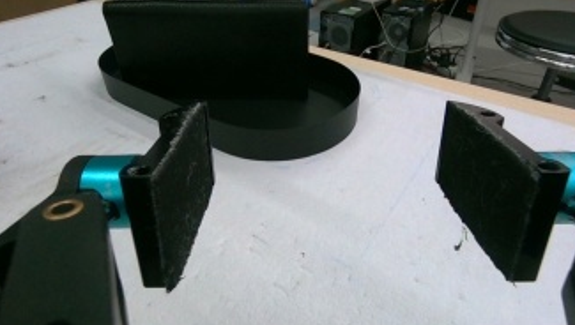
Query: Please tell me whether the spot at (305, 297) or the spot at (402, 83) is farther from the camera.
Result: spot at (402, 83)
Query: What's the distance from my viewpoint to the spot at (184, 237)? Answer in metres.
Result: 0.095
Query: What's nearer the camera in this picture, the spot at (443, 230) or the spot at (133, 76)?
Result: spot at (443, 230)
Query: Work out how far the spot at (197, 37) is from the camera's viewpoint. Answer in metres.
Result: 0.354
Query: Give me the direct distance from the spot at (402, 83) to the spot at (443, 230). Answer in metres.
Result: 0.213
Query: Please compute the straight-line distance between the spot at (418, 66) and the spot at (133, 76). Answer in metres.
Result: 1.706
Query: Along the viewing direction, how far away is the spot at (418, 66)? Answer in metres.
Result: 1.846
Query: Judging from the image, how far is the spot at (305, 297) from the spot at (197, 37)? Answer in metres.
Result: 0.255
